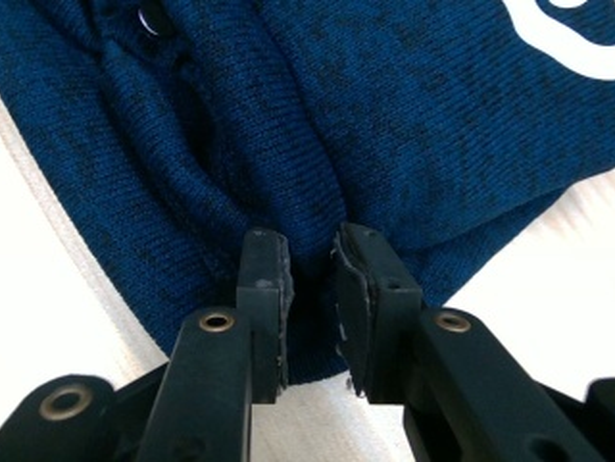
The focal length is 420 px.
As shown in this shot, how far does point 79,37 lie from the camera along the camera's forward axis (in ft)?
0.31

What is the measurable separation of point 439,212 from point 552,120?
0.119ft

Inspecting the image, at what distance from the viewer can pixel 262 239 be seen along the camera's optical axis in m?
0.09

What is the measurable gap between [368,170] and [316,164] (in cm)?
1.2

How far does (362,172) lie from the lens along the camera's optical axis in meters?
0.10

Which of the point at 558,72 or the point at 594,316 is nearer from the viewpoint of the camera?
the point at 558,72

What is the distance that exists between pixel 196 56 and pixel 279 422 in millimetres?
97

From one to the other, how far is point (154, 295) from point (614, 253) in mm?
164

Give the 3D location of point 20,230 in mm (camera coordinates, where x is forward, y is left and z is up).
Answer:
(107, 78, 0)

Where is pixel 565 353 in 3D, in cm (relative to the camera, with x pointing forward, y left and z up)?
(14.7, -8.6, -4.1)

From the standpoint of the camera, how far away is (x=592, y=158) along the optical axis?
111 millimetres

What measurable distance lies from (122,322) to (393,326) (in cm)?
7.4

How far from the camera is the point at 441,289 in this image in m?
0.11

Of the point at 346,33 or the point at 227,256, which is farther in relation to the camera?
the point at 346,33

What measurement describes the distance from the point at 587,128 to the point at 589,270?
0.07 m

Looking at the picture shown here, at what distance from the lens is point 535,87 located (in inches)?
4.47

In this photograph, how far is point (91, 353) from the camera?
0.10 m

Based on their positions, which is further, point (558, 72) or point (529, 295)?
point (529, 295)

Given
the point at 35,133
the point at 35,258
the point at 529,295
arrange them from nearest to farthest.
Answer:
the point at 35,133 < the point at 35,258 < the point at 529,295

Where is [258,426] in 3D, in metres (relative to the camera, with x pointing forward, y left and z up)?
(0.113, 0.014, -0.053)

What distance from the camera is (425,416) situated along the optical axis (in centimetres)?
7.1

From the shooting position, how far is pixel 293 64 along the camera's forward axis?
10.8cm

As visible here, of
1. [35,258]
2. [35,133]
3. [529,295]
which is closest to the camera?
[35,133]
